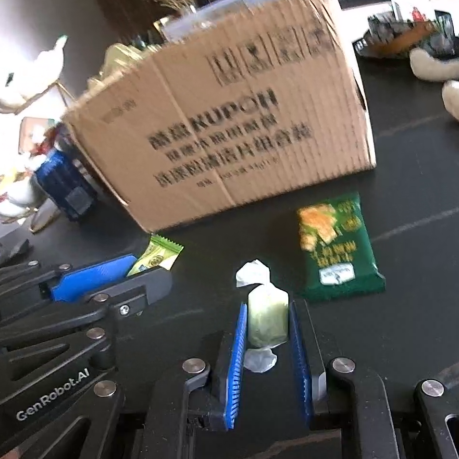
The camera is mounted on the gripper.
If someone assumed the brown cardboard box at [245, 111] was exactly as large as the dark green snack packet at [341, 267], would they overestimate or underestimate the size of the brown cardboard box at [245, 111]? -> Underestimate.
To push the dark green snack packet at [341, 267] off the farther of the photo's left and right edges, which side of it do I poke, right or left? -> Right.
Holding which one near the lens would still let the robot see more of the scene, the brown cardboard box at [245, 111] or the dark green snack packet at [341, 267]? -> The dark green snack packet.
